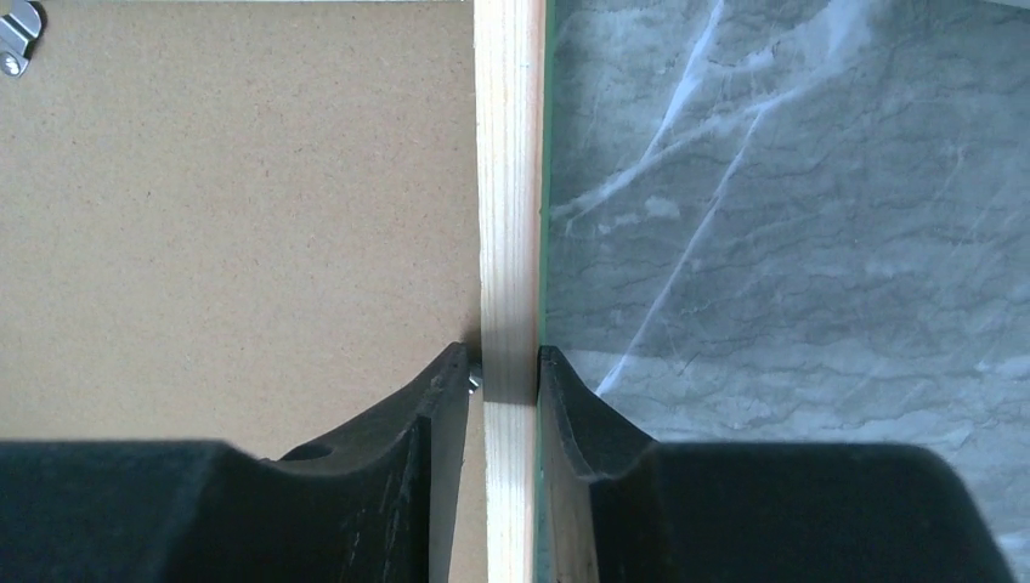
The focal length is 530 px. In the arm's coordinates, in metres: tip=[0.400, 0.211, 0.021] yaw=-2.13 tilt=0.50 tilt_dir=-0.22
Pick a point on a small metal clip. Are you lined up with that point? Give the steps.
Small metal clip: pixel (27, 33)
Where the gripper would land: (504, 354)
Error right in the picture ~ -0.135 m
Error up in the picture ~ 0.083 m
Picture right, in the arm's axes = (cos(yaw), sin(yaw)) = (cos(-2.13), sin(-2.13)) = (-0.531, -0.848)
Picture up, in the arm's axes = (-sin(yaw), cos(yaw)) = (0.848, -0.531)
Move = error right * picture right + error up * picture up = -0.135 * (-0.531, -0.848) + 0.083 * (0.848, -0.531) = (0.142, 0.070) m
Target = tip + move = (0.400, 0.211) + (0.142, 0.070) = (0.542, 0.281) m
Length of the move = sqrt(0.142**2 + 0.070**2) = 0.158 m
Lined up (within 0.02 m)? 0.158 >= 0.02, so no
